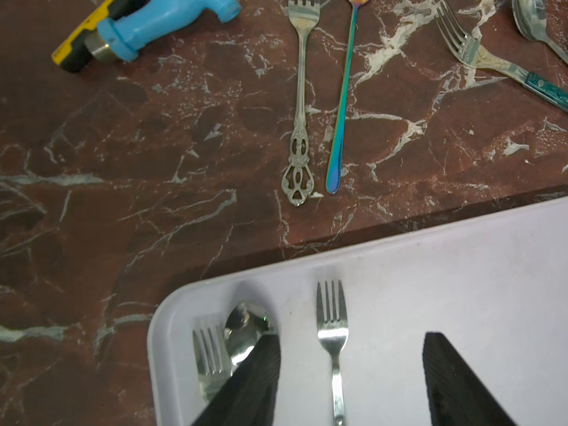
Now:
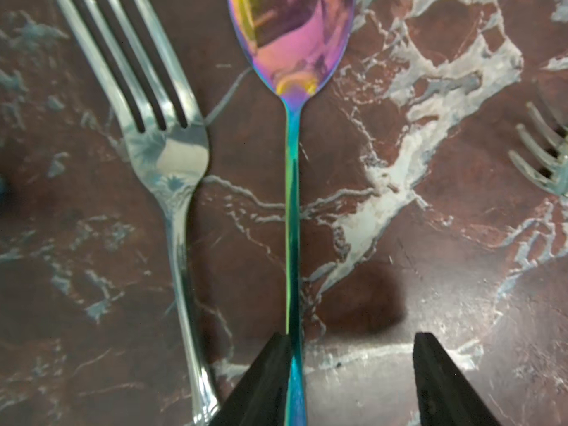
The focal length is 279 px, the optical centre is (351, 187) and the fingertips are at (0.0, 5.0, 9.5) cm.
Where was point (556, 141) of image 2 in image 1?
[461, 38]
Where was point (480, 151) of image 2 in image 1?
[429, 39]
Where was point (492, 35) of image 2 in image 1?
out of view
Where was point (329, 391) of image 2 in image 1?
[355, 129]
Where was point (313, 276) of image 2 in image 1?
[354, 76]
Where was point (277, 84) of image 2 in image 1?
out of view
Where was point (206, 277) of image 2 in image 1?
[308, 67]
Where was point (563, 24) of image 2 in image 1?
out of view
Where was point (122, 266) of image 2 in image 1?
[275, 56]
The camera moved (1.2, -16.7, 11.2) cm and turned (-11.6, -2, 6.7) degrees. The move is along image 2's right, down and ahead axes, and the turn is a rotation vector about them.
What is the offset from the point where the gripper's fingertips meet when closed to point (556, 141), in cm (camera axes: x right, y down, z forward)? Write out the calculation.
Match in image 1: (461, 38)
Lens distortion: small, but non-square pixels can throw off triangulation
Depth by eye ≈ 10.6 cm
Right of the camera = (x − centre x) × depth ÷ focal length = (556 − 351) × 10.6 ÷ 279 = 7.8 cm
Down from the camera = (y − centre y) × depth ÷ focal length = (141 − 187) × 10.6 ÷ 279 = -1.7 cm
Offset = (right, down, depth) − fingertips = (7.8, -1.7, 10.6) − (0.0, 5.0, 9.5) = (7.8, -6.7, 1.1) cm
Between the fingers? no
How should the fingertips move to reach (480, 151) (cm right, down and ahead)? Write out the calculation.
Match in image 1: (429, 39)
Lens distortion: small, but non-square pixels can throw off triangulation
Depth by eye ≈ 10.5 cm
Right of the camera ≈ 4.9 cm
Down from the camera ≈ -1.2 cm
Offset = (right, down, depth) − fingertips = (4.9, -1.2, 10.5) − (0.0, 5.0, 9.5) = (4.9, -6.2, 1.0) cm
Between the fingers? no
